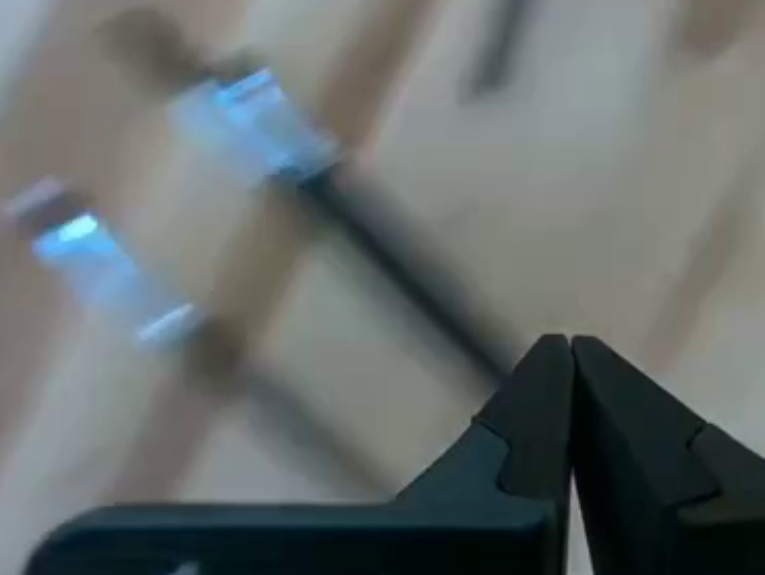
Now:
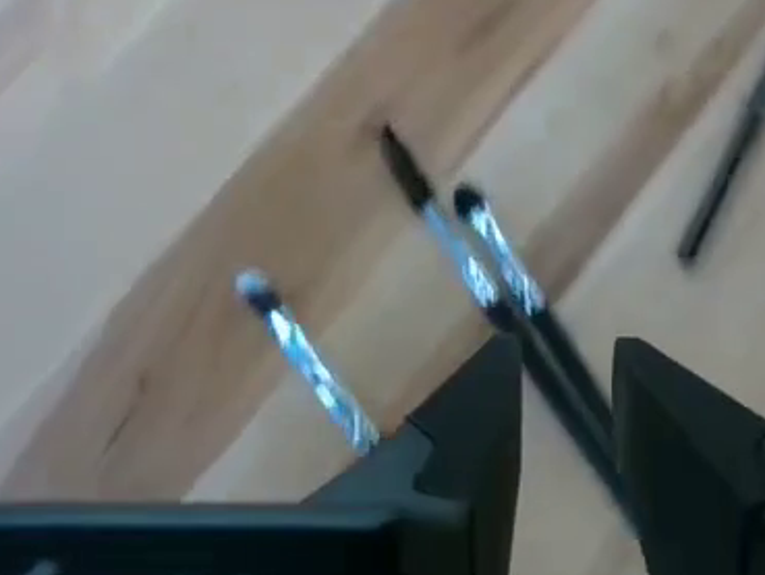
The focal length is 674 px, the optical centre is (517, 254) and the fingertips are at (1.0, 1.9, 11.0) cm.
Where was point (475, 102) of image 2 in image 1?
out of view
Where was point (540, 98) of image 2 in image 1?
out of view
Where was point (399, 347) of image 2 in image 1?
[202, 229]
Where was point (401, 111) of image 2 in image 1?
out of view
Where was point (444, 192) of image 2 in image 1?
[218, 60]
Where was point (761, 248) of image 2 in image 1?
[575, 57]
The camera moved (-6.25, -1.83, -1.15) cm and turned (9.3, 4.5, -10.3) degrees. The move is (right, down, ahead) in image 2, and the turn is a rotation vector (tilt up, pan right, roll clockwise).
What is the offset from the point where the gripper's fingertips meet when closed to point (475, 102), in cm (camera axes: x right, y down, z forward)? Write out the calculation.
Match in image 1: out of view, so can't triangulate
Estimated depth ≈ 18.6 cm
Right of the camera = (x − centre x) × depth ÷ focal length = (475 − 517) × 18.6 ÷ 674 = -1.2 cm
Down from the camera = (y − centre y) × depth ÷ focal length = (102 − 254) × 18.6 ÷ 674 = -4.2 cm
Offset = (right, down, depth) − fingertips = (-1.2, -4.2, 18.6) − (1.0, 1.9, 11.0) = (-2.2, -6.1, 7.6) cm
Between the fingers? no
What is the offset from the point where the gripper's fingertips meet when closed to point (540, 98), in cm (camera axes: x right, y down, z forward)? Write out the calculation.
Match in image 1: out of view, so can't triangulate
Estimated depth ≈ 18.9 cm
Right of the camera = (x − centre x) × depth ÷ focal length = (540 − 517) × 18.9 ÷ 674 = 0.6 cm
Down from the camera = (y − centre y) × depth ÷ focal length = (98 − 254) × 18.9 ÷ 674 = -4.4 cm
Offset = (right, down, depth) − fingertips = (0.6, -4.4, 18.9) − (1.0, 1.9, 11.0) = (-0.4, -6.3, 7.9) cm
Between the fingers? no
